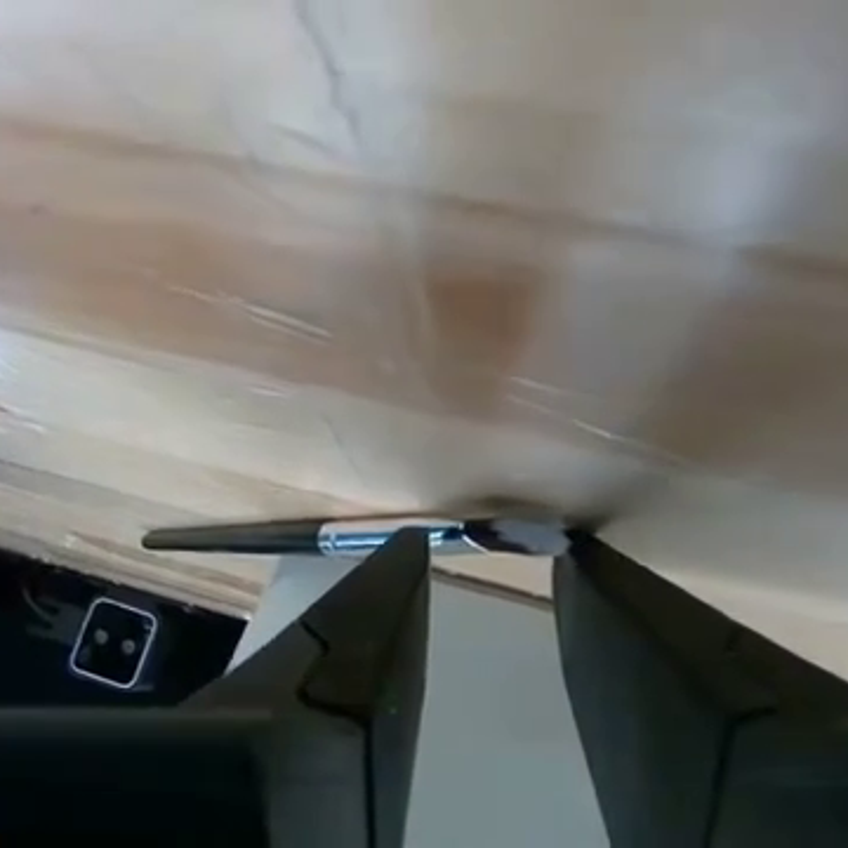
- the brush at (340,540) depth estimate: 0.145 metres.
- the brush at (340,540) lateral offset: 0.026 metres to the left.
